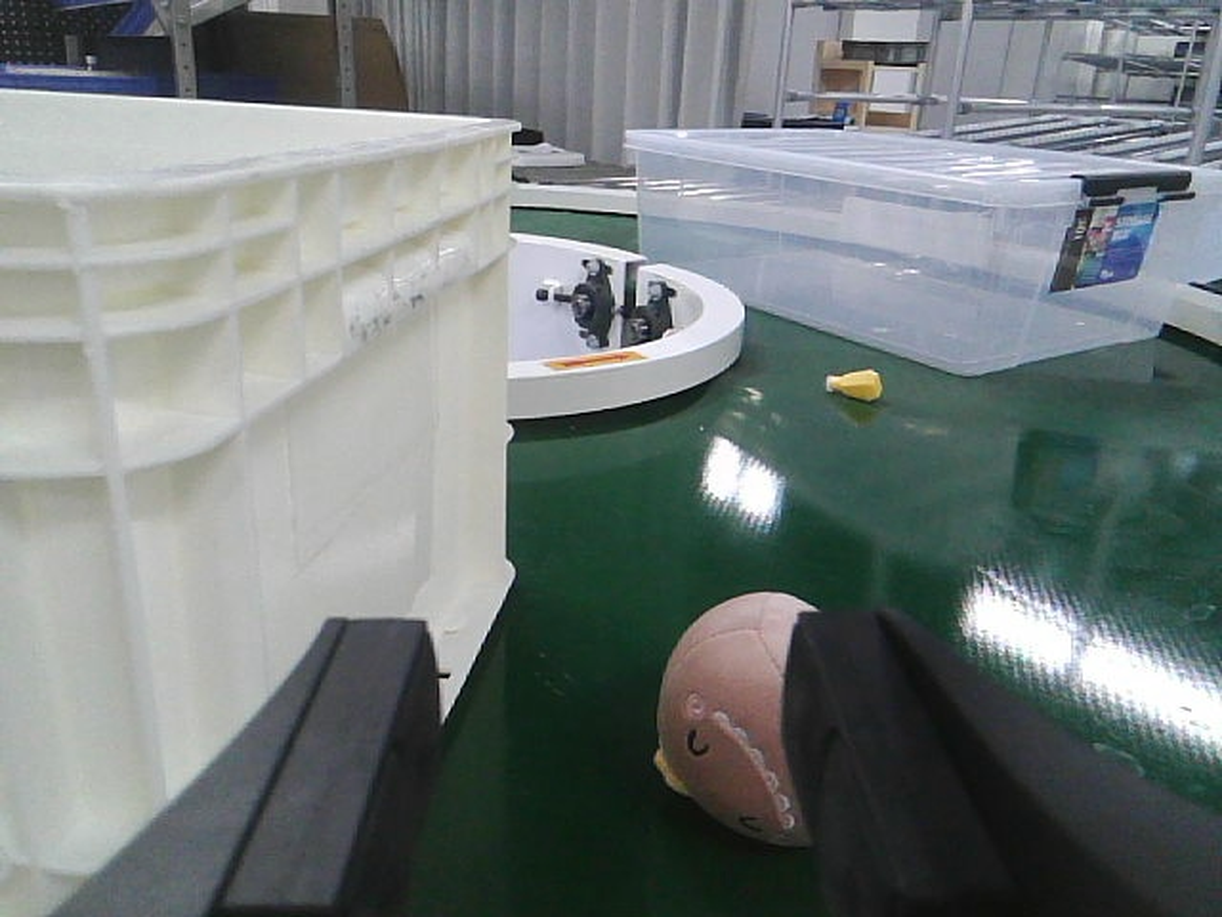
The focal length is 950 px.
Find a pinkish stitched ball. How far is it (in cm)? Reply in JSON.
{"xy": [737, 719], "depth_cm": 29.6}
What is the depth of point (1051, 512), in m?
0.572
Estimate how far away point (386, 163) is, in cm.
26.0
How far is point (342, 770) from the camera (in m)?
0.084
